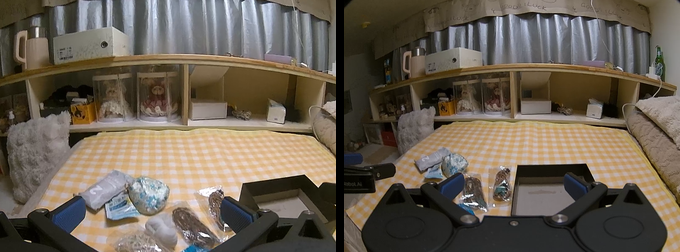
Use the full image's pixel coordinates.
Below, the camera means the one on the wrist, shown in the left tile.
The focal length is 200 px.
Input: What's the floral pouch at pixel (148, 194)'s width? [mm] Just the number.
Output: 92
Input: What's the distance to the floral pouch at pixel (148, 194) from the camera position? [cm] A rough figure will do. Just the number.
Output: 44
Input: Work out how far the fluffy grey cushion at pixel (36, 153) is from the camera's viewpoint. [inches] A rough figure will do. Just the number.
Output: 29
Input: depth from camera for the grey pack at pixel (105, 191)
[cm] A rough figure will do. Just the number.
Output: 46
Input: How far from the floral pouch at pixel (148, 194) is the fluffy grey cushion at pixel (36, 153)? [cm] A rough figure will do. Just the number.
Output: 55
